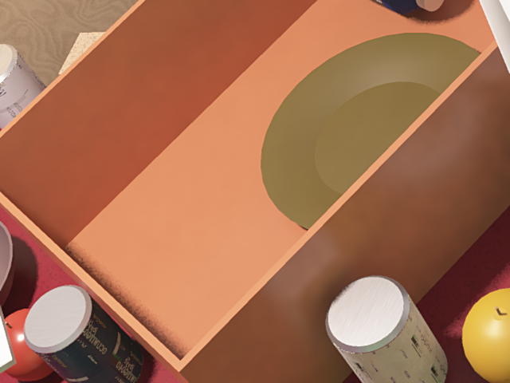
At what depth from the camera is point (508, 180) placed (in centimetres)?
117.0

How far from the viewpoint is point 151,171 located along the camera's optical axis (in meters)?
1.419

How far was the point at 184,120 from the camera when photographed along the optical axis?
143.1 centimetres

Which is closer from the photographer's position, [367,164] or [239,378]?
[239,378]

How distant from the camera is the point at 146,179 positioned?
1.415 metres

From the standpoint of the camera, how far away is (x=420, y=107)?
4.265 feet

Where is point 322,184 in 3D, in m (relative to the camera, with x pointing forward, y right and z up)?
(1.292, 0.068, 0.007)

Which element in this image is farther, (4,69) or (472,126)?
(4,69)

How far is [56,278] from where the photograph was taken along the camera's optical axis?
138.6 cm

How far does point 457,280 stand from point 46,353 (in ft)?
1.262

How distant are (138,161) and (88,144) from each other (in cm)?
7.3

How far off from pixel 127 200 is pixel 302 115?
218 mm

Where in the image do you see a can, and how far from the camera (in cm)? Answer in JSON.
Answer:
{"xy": [81, 339], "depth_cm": 117.6}

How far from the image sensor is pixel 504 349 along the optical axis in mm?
1021

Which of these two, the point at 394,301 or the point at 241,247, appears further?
the point at 241,247

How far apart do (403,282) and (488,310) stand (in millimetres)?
117

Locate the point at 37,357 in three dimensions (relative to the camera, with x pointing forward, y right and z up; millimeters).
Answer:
(1262, -216, -164)

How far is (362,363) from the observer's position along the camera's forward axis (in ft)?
3.427
